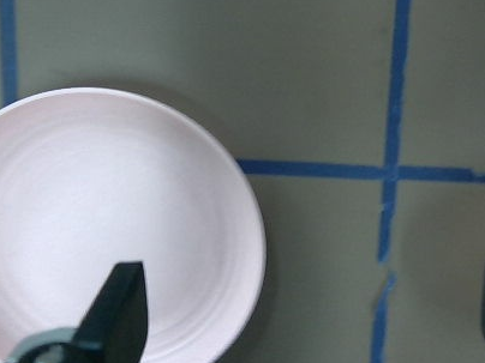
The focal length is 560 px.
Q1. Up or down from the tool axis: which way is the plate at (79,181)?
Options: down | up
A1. down

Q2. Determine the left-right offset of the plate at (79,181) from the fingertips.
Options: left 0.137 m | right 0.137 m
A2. left 0.137 m

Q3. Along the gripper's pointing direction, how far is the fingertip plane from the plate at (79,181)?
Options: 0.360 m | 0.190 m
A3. 0.190 m

